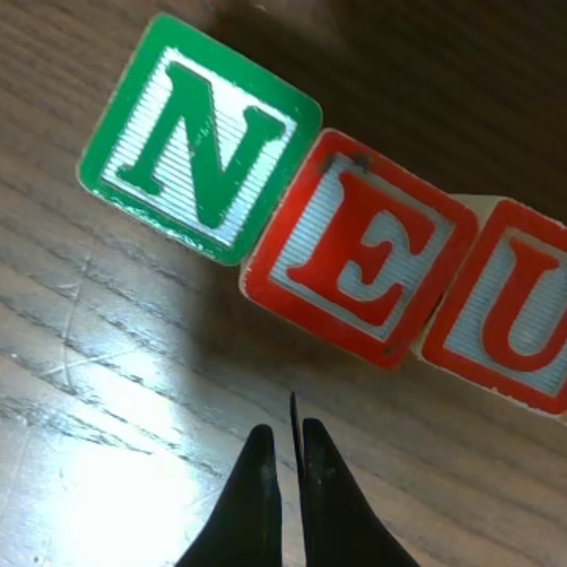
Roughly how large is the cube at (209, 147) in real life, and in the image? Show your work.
Actual size ≈ 2.9 cm
Edges: (114, 94), (284, 190)
Size in the image = √((284 - 114)² + (190 - 94)²) = 195 px
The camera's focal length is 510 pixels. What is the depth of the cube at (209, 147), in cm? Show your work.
Depth = focal length · actual size / size in the image = 510 · 2.9 / 195 = 7.6 cm
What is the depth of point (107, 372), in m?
0.115
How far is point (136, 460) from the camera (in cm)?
11.9
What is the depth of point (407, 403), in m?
0.120
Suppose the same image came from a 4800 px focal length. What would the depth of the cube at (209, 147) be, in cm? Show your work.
Depth = focal length · actual size / size in the image = 4800 · 2.9 / 195 = 71.4 cm
